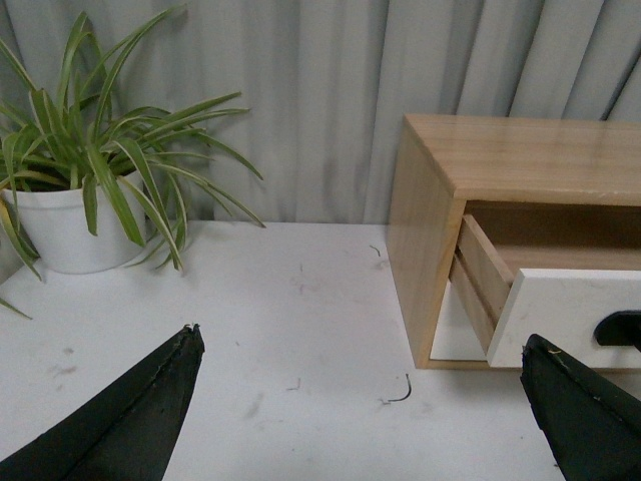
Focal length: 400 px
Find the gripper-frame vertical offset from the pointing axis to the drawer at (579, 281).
down 69 mm

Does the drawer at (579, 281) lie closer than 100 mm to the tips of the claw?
no

